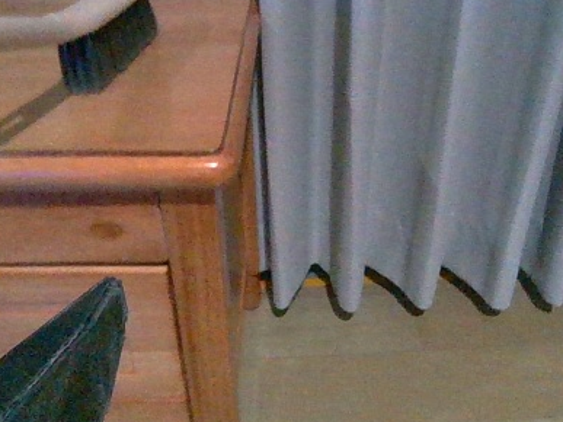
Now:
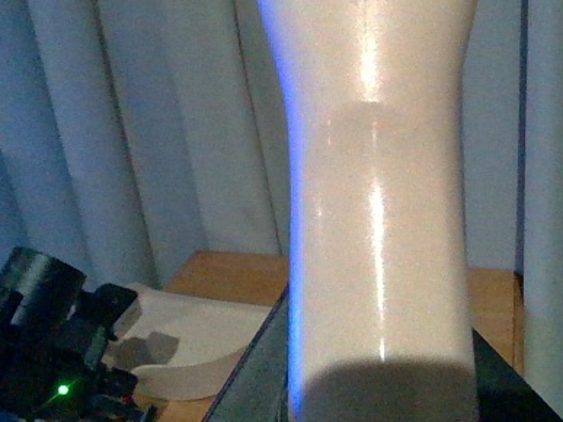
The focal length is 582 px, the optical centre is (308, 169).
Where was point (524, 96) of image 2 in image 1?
out of view
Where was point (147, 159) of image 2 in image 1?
out of view
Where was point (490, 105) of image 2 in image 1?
out of view
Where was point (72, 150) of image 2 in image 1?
out of view
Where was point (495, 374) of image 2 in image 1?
on the gripper
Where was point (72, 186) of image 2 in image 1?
out of view
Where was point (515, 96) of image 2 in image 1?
out of view
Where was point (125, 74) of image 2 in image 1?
out of view
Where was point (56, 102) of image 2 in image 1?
out of view
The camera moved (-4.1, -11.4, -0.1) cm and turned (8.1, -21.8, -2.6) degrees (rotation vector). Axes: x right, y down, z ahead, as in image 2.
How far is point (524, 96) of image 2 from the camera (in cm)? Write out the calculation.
Match in image 1: out of view, so can't triangulate
Depth: about 65.7 cm
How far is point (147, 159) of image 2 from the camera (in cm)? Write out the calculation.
Match in image 1: out of view, so can't triangulate
Depth: about 87.5 cm
